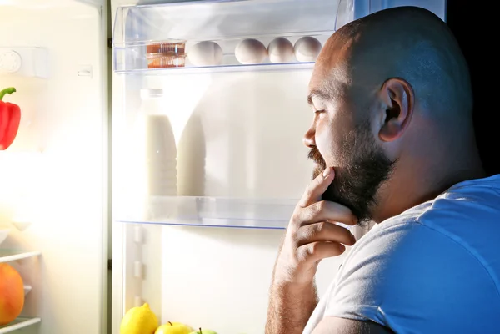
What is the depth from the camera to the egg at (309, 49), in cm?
139.5
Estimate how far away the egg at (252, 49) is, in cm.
142.9
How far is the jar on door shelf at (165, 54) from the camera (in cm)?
146.9
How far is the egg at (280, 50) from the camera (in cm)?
141.1
